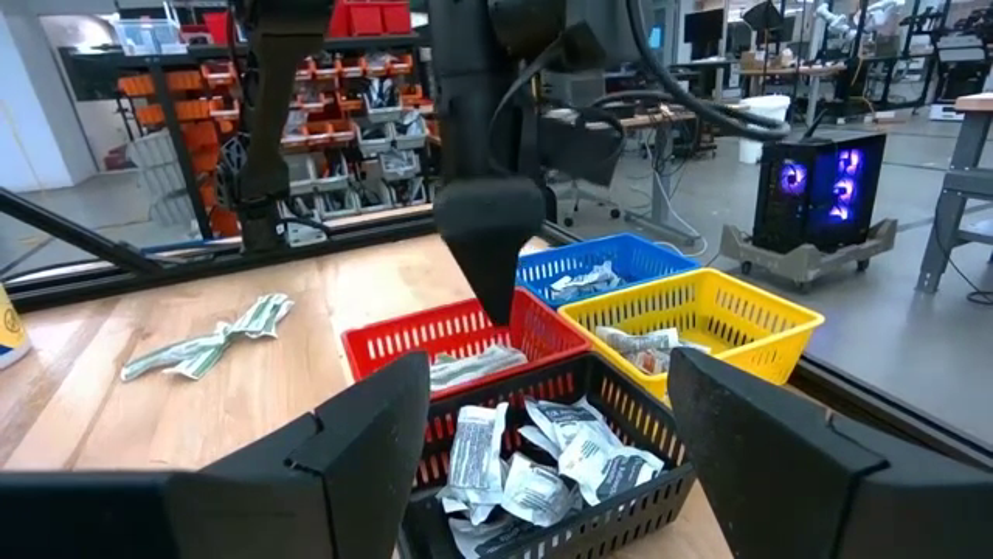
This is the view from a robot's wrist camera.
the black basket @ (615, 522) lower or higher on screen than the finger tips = Lower.
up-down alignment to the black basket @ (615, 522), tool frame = Down 136 mm.
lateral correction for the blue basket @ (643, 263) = Right.
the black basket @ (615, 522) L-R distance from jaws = Right 46 mm.
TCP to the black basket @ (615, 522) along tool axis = 90 mm.
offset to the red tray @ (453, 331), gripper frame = Left 47 mm, down 123 mm, forward 273 mm.
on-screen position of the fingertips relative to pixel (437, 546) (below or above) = Above.
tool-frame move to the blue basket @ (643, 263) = Right 133 mm, down 101 mm, forward 383 mm.
